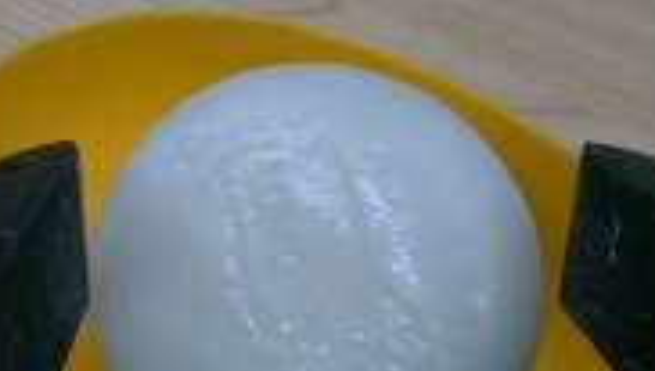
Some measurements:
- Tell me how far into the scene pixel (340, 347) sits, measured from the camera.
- 10.1 centimetres
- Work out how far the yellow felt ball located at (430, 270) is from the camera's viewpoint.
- yellow felt ball not found
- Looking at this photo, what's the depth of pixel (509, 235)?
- 11.1 centimetres
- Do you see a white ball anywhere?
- yes
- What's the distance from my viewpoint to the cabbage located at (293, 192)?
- not in this picture
